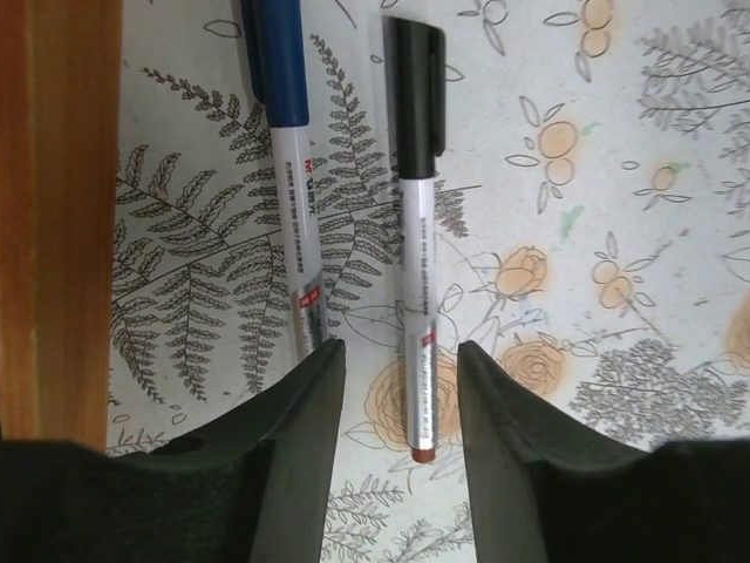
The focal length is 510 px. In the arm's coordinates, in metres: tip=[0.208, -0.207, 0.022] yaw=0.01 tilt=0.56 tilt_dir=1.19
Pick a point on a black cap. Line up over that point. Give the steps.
Black cap: pixel (418, 38)
Spot straight below the gripper: (388, 327)
Offset right in the image ≈ 0.007 m
Offset up in the image ≈ 0.085 m
Image right, in the arm's axes = (cos(yaw), sin(yaw)) = (cos(0.01), sin(0.01)) = (1.000, 0.010)
Image up, in the arm's axes = (-sin(yaw), cos(yaw)) = (-0.010, 1.000)
Move = offset right × image right + offset up × image up = 0.007 × (1.000, 0.010) + 0.085 × (-0.010, 1.000) = (0.006, 0.085) m
Goal = tip + move = (0.208, -0.207) + (0.006, 0.085) = (0.214, -0.122) m
Distance to move = √(0.006² + 0.085²) = 0.085 m
Lined up before moving (within 0.02 m)? 0.085 ≥ 0.02, so no
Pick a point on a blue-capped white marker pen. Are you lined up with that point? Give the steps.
Blue-capped white marker pen: pixel (273, 26)
Spot straight below the gripper: (388, 327)
Offset right in the image ≈ -0.029 m
Offset up in the image ≈ 0.086 m
Image right, in the arm's axes = (cos(yaw), sin(yaw)) = (cos(0.01), sin(0.01)) = (1.000, 0.010)
Image up, in the arm's axes = (-sin(yaw), cos(yaw)) = (-0.010, 1.000)
Move = offset right × image right + offset up × image up = -0.029 × (1.000, 0.010) + 0.086 × (-0.010, 1.000) = (-0.030, 0.086) m
Goal = tip + move = (0.208, -0.207) + (-0.030, 0.086) = (0.178, -0.121) m
Distance to move = √((-0.030)² + 0.086²) = 0.091 m
Lined up (within 0.02 m)? 0.091 ≥ 0.02, so no
